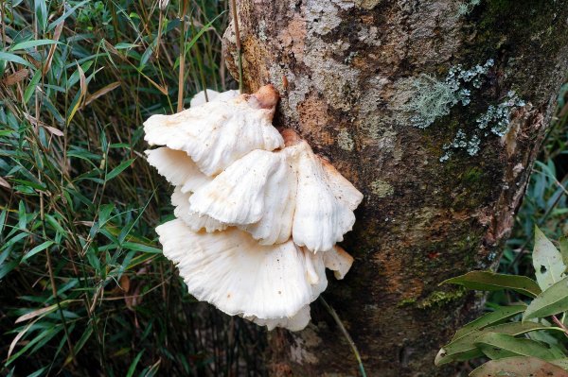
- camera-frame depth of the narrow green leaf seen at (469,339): 90.3 centimetres
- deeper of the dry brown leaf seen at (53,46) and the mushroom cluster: the dry brown leaf
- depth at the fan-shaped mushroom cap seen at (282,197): 88.0 centimetres
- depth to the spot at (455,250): 98.3 centimetres
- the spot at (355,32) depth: 85.2 centimetres
